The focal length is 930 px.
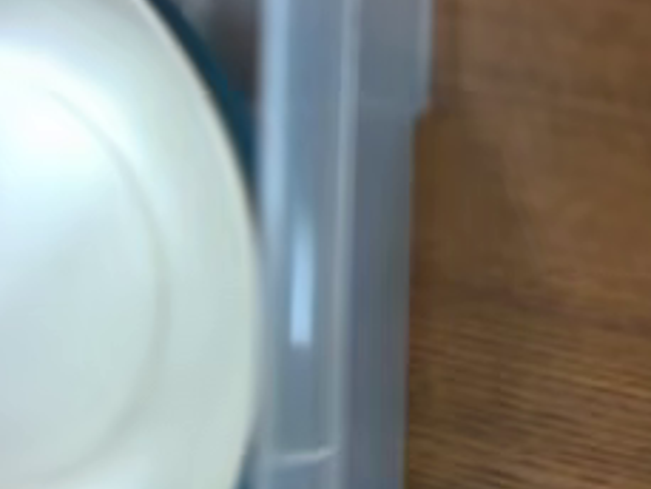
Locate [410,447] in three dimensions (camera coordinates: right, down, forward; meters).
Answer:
(0.025, 0.058, 0.263)

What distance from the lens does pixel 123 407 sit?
261 millimetres

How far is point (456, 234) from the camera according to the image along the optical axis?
0.258 m

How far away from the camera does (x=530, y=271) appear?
25.1 centimetres

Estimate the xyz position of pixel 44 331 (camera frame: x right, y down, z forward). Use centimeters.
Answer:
(-7.3, 2.3, 26.4)

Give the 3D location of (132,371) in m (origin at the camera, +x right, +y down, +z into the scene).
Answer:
(-0.050, 0.034, 0.262)

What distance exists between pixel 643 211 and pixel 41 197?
16.1 centimetres

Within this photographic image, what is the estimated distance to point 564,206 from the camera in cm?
24.8

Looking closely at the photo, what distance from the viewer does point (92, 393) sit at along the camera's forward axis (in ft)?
0.861

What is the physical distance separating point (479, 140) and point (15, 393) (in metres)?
0.141

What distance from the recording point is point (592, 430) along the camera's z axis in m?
0.246

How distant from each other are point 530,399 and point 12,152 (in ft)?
0.498

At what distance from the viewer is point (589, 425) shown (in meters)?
0.246

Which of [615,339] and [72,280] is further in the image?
[72,280]

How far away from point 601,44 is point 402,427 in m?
0.121

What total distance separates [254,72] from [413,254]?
7.0 centimetres

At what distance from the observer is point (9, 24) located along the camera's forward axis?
0.798 ft

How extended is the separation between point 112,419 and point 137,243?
48 mm

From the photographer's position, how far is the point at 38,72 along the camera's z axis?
24.9 centimetres
